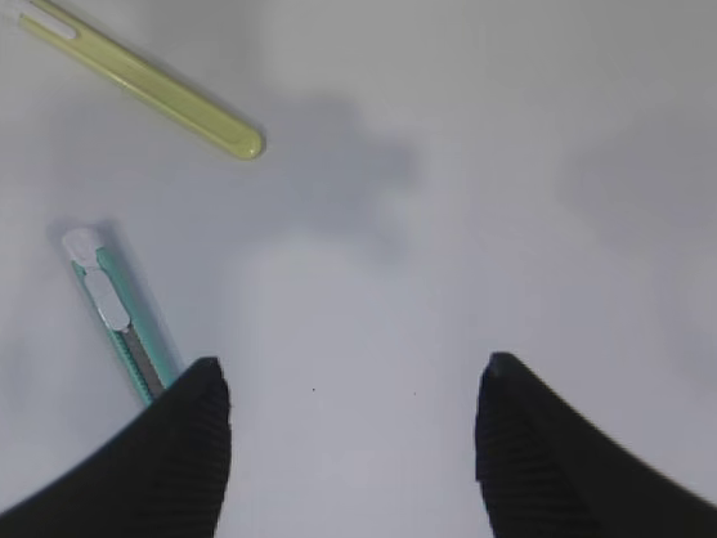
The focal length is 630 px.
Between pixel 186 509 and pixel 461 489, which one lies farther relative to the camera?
pixel 461 489

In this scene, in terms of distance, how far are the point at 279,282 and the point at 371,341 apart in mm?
51

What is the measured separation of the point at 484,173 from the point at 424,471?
14.2cm

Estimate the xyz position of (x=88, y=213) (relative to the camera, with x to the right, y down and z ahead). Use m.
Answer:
(-0.122, -0.025, 0.285)

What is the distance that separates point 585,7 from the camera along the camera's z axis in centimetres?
30.6

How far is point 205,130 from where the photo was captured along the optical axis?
283mm

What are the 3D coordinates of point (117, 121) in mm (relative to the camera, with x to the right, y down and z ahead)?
(-110, -67, 286)

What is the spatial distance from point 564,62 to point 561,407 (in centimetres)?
25.0

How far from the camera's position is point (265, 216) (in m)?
0.292

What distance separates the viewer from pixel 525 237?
0.990ft

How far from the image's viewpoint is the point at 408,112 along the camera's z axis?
29.8 centimetres

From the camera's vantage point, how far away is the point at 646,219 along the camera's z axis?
1.007 ft

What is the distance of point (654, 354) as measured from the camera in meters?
0.307

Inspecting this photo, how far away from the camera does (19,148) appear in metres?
0.282

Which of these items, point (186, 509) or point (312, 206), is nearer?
point (186, 509)

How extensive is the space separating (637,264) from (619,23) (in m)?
0.118

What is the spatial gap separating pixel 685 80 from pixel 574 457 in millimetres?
287

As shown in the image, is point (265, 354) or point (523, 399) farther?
point (265, 354)

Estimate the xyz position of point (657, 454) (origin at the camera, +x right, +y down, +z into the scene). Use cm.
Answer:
(14.1, 8.8, 30.7)

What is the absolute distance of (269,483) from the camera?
0.291 meters

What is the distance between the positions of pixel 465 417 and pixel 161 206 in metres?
0.171
